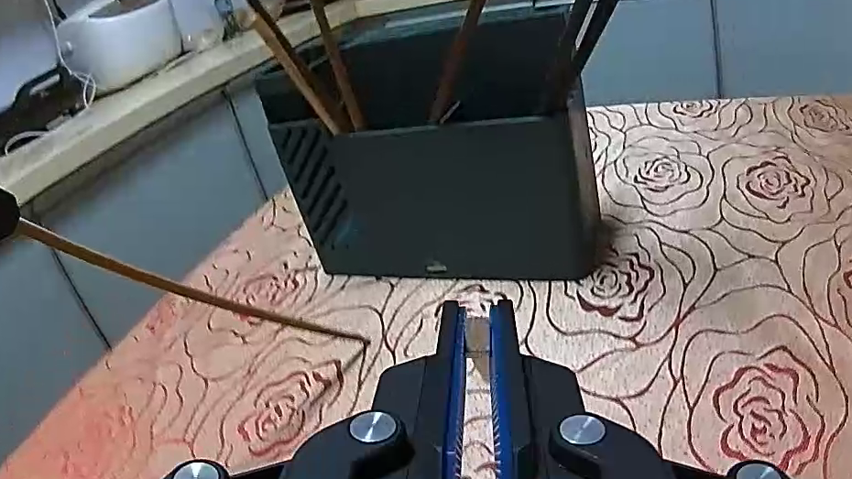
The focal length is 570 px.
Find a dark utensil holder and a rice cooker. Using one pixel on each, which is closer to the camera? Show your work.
Dark utensil holder: at (494, 195), depth ≈ 34.3 cm
Rice cooker: at (117, 38), depth ≈ 99.8 cm
Compare the depths: 34.3 < 99.8
Answer: dark utensil holder
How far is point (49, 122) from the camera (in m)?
0.903
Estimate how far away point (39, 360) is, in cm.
58.8
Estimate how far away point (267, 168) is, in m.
1.044
